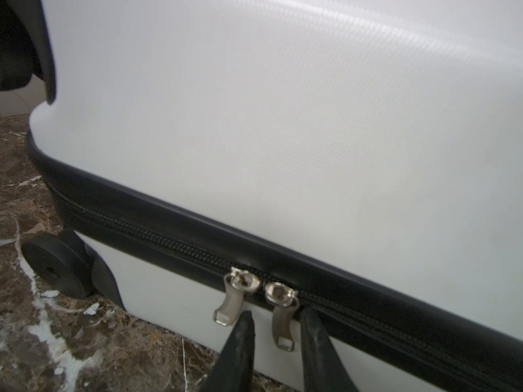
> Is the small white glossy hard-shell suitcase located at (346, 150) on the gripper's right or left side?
right
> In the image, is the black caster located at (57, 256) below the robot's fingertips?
no
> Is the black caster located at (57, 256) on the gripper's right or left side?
left
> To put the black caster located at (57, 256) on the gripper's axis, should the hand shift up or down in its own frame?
down
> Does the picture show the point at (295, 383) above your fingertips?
no
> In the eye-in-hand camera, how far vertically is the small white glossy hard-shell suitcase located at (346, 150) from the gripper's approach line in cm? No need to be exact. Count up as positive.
7
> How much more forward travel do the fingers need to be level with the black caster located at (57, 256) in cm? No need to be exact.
6
